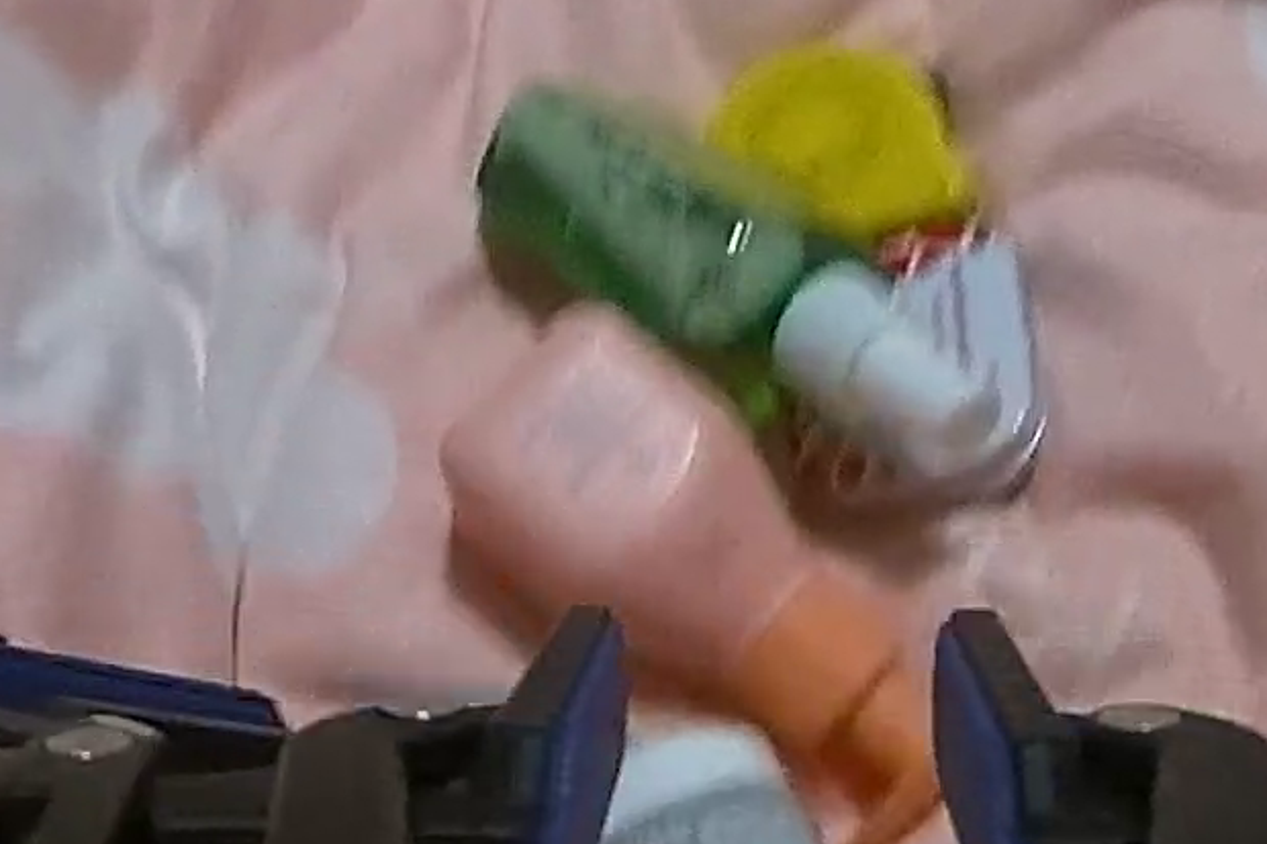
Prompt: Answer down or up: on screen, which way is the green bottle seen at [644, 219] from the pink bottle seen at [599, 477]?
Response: up

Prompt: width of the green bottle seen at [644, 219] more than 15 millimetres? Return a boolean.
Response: True

